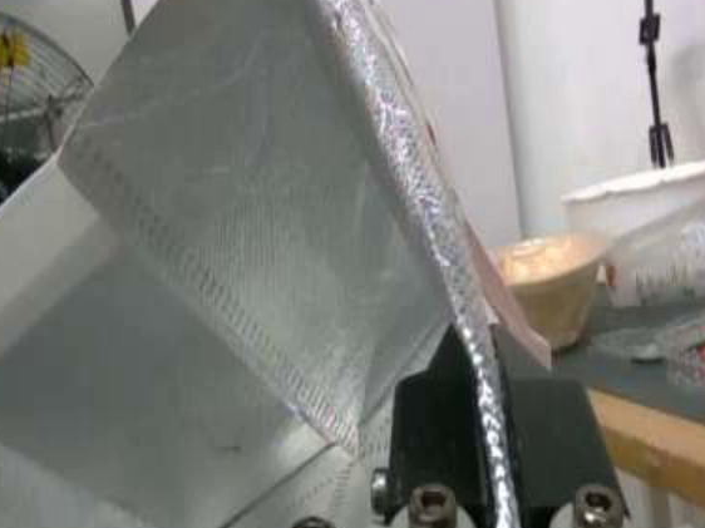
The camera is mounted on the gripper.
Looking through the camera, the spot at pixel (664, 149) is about 93.1 centimeters away.
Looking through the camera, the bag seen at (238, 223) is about 21.7 centimeters away.
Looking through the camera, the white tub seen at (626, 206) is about 68.8 centimeters away.
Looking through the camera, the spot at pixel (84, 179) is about 21.1 centimeters away.
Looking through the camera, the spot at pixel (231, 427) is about 25.5 centimeters away.
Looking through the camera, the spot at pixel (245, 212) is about 21.5 centimeters away.
